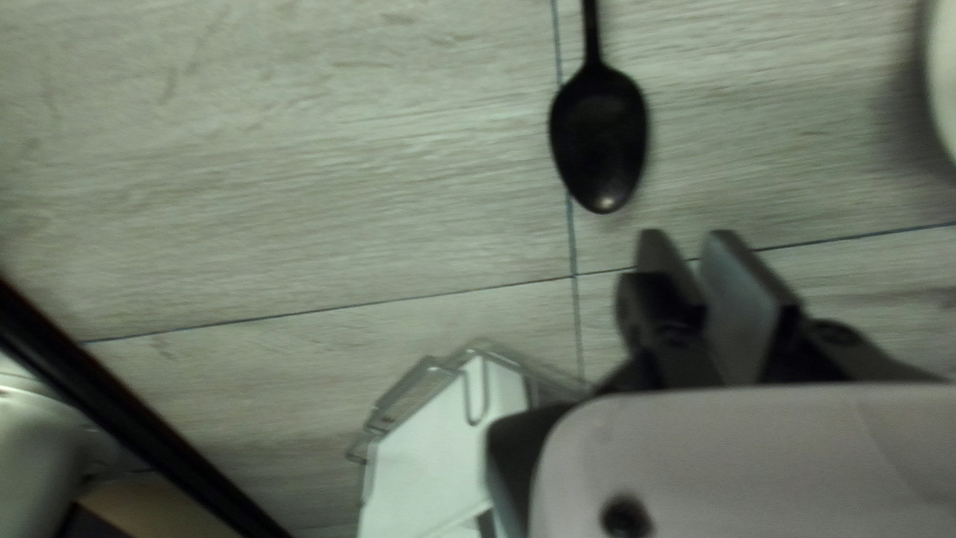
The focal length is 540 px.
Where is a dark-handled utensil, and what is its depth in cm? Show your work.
Position in the image: (599, 111)
Endpoints: (598, 32), (598, 212)
Size in the image = 212 − 32 = 180 px
Physical size ≈ 7.5 cm
Depth = focal length × physical size / size in the image = 540 × 7.5 / 180 = 22.5 cm
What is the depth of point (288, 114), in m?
0.230
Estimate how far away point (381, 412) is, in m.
0.389
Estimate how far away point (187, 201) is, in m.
0.260
